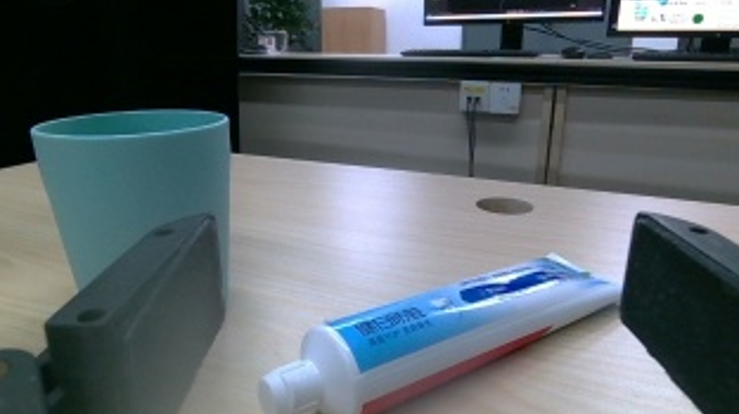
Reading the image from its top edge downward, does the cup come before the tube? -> yes
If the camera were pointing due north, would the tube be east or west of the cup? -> east
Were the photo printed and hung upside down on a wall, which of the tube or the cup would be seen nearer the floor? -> the cup
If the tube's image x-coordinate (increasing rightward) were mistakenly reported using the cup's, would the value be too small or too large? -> too small
